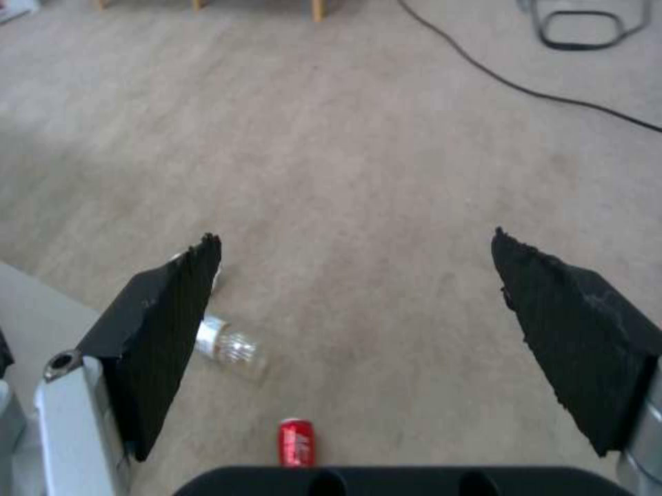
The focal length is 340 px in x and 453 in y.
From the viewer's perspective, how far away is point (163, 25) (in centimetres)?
156.0

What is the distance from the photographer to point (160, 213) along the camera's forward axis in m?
0.841

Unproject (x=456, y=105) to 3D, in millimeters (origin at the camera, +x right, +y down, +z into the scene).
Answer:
(319, -274, 860)

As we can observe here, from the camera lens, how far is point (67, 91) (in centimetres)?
134.7

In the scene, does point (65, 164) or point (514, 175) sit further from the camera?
point (65, 164)

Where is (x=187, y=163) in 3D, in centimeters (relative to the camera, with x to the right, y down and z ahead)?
(-40.4, -17.4, 93.1)

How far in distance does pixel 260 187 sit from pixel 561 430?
0.683 metres

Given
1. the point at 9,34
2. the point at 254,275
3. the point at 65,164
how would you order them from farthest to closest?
the point at 9,34 → the point at 65,164 → the point at 254,275

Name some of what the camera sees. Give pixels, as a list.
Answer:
- small clear bottle (232, 346)

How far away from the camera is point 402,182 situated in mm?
747

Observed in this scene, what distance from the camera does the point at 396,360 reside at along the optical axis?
21.26 inches

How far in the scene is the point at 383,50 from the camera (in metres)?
1.070

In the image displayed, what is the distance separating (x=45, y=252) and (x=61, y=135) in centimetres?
49.0

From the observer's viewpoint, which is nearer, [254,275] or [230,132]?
[254,275]

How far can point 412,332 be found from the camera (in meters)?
0.560

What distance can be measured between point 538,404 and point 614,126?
545 mm

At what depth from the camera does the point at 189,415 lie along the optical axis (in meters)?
0.552

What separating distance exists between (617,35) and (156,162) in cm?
129.2
